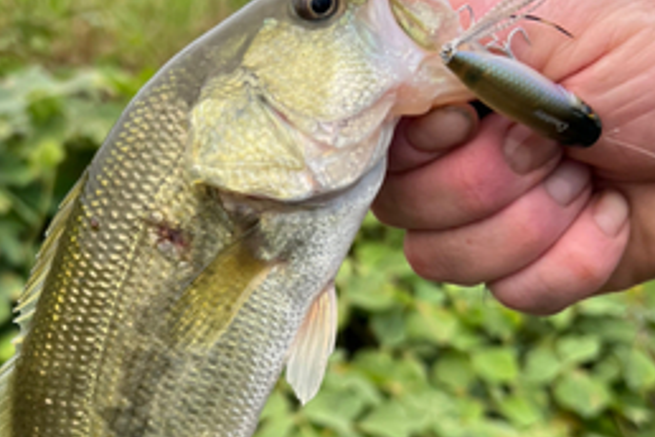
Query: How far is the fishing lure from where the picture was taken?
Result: 31.6 cm.
